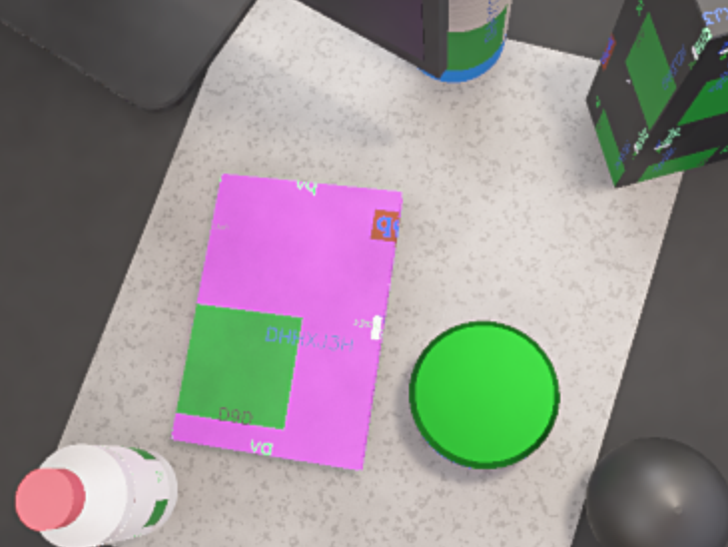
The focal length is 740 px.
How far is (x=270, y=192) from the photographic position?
1.595 feet

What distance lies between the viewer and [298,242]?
47.5 cm

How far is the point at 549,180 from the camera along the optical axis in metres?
0.482

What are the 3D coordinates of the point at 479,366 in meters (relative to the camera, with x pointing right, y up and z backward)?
(0.066, -0.054, -0.422)

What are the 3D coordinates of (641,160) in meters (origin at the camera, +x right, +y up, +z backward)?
(0.159, 0.063, -0.437)

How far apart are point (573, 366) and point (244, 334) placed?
0.667ft

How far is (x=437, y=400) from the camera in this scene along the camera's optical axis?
1.376 feet

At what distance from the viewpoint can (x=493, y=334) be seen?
0.426m

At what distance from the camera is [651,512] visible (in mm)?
361

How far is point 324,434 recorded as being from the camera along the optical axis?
44.3 cm

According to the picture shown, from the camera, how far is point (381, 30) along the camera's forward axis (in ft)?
1.292

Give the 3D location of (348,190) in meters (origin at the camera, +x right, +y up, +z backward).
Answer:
(-0.010, 0.052, -0.481)

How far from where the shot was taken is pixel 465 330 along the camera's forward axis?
0.428 m
